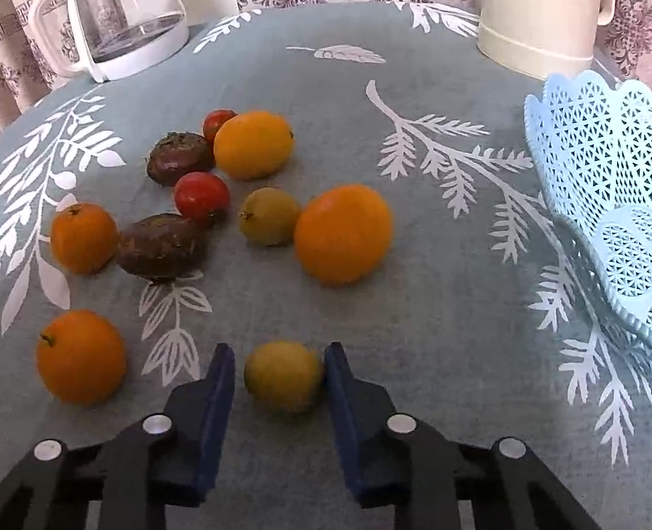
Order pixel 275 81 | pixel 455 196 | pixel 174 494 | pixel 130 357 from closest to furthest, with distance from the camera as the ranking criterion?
pixel 174 494 < pixel 130 357 < pixel 455 196 < pixel 275 81

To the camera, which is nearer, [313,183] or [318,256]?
[318,256]

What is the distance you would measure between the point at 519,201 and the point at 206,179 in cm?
16.1

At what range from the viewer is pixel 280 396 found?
0.365 feet

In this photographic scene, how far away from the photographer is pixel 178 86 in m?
0.308

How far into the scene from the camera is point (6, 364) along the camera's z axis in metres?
0.137

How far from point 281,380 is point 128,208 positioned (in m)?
0.158

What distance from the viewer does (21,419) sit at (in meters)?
0.118

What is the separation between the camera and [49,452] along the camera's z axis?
2.14 inches

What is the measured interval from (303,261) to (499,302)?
0.083 m

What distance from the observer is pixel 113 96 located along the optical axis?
0.327 meters

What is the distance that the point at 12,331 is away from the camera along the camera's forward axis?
5.89 inches

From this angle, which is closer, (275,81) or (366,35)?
(275,81)

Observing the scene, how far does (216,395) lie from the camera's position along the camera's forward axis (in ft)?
0.287

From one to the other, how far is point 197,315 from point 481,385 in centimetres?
11.7

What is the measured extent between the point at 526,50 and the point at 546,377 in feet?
0.941

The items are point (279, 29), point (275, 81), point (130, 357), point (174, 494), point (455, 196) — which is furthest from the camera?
point (279, 29)

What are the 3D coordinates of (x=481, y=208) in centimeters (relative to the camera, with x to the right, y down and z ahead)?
(7.8, -2.7, 17.1)

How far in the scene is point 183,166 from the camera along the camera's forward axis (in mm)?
202

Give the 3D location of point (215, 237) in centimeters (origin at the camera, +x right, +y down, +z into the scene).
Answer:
(-5.5, -1.4, 17.9)

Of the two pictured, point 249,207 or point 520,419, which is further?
point 249,207

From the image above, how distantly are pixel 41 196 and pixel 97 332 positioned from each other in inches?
7.61

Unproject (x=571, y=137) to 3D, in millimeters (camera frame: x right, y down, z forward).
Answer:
(136, -67, 161)
